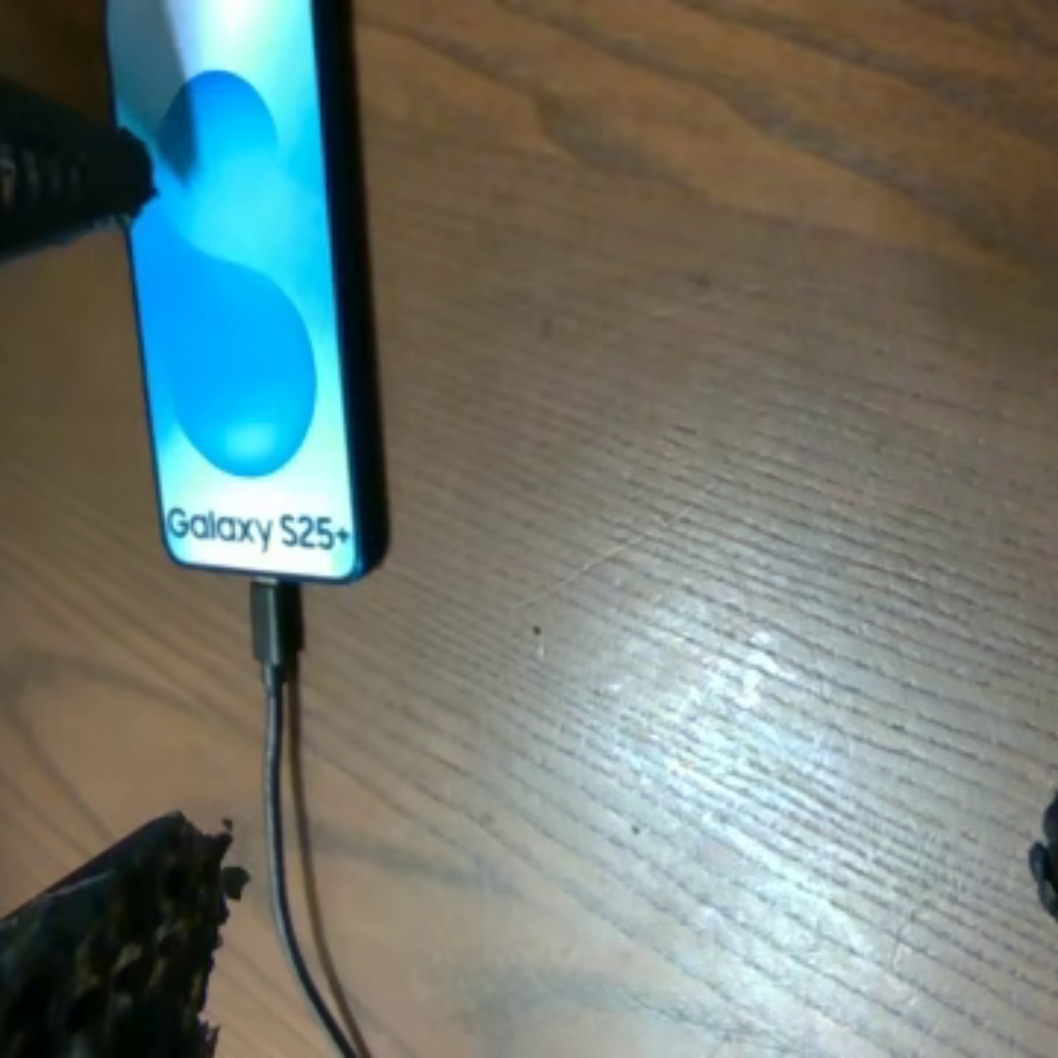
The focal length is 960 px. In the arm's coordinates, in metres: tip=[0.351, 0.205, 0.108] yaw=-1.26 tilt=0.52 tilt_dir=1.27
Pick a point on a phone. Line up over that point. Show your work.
Phone: pixel (233, 69)
Spot straight below the gripper: (834, 625)
Error right in the picture ≈ -0.147 m
Error up in the picture ≈ 0.125 m
Picture right, in the arm's axes = (cos(yaw), sin(yaw)) = (cos(-1.26), sin(-1.26)) = (0.306, -0.952)
Picture up, in the arm's axes = (-sin(yaw), cos(yaw)) = (0.952, 0.306)
Move = error right · picture right + error up · picture up = -0.147 · (0.306, -0.952) + 0.125 · (0.952, 0.306) = (0.074, 0.178) m
Goal = tip + move = (0.351, 0.205) + (0.074, 0.178) = (0.425, 0.383) m
Length of the move = √(0.074² + 0.178²) = 0.193 m
Lined up to begin with (within 0.02 m)? 0.193 ≥ 0.02, so no
